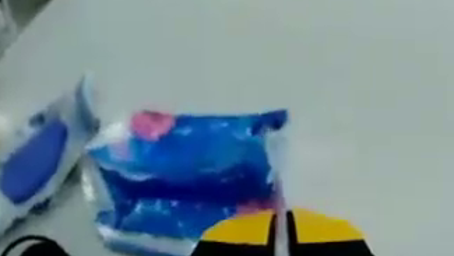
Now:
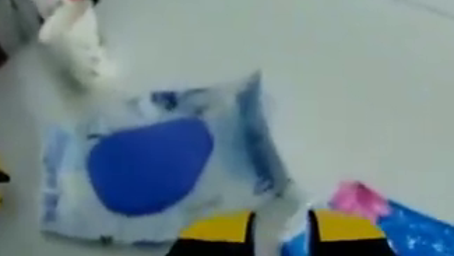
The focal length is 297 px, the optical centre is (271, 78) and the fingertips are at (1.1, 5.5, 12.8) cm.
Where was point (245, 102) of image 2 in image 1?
[78, 94]
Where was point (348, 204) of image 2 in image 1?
[144, 128]
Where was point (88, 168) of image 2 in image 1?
[0, 186]
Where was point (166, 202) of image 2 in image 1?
[45, 179]
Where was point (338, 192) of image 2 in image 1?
[138, 123]
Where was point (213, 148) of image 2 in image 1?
[67, 133]
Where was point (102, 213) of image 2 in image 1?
[12, 208]
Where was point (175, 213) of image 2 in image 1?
[50, 184]
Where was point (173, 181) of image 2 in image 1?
[47, 163]
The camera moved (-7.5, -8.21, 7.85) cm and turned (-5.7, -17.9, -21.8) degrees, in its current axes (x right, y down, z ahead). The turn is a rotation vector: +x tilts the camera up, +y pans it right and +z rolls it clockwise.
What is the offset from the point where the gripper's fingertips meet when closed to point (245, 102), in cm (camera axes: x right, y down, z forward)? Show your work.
Match in image 1: (78, 94)
Lens distortion: too large to triangulate
Estimated depth: about 20.6 cm
Right of the camera = (x - centre x) * depth / focal length = (245 - 271) * 20.6 / 297 = -1.8 cm
Down from the camera = (y - centre y) * depth / focal length = (102 - 78) * 20.6 / 297 = 1.7 cm
Offset = (right, down, depth) - fingertips = (-1.8, 1.7, 20.6) - (1.1, 5.5, 12.8) = (-2.9, -3.8, 7.8) cm
If I closed now, would that point be between the fingertips? no
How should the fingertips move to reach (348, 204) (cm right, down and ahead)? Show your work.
Match in image 1: (144, 128)
Lens distortion: too large to triangulate
Estimated depth: about 15.6 cm
Right of the camera: about 4.4 cm
Down from the camera: about 7.3 cm
Offset = (right, down, depth) - fingertips = (4.4, 7.3, 15.6) - (1.1, 5.5, 12.8) = (3.3, 1.8, 2.8) cm
If I closed now, would that point be between the fingertips? no
